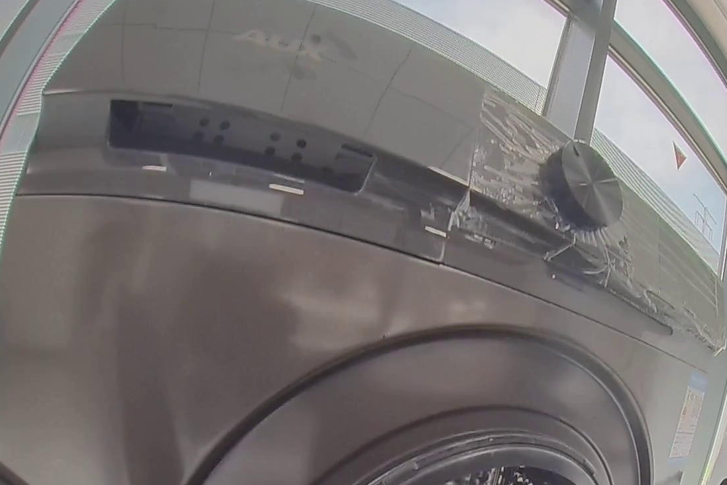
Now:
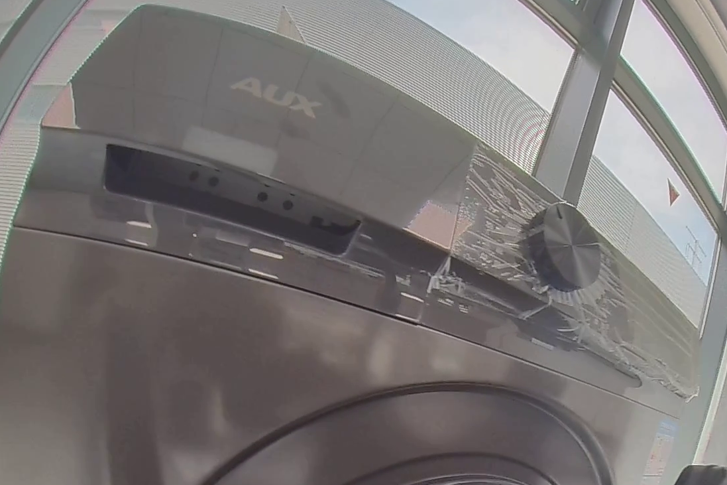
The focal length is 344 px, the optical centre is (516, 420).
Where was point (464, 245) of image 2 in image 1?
[483, 180]
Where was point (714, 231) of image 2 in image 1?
[724, 193]
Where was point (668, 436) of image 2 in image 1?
[698, 391]
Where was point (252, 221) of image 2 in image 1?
[265, 166]
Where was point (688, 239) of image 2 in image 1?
[697, 207]
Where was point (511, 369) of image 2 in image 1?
[539, 312]
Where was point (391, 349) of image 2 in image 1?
[414, 292]
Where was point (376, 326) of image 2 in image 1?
[398, 267]
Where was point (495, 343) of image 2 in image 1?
[521, 284]
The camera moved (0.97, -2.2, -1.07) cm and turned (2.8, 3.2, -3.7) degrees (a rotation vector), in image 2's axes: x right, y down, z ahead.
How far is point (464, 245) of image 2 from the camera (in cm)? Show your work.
In image 1: (483, 180)
Lens distortion: too large to triangulate
Depth by eye ≈ 16.8 cm
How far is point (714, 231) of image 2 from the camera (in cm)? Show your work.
In image 1: (724, 193)
Lens distortion: too large to triangulate
Depth by eye ≈ 174.3 cm
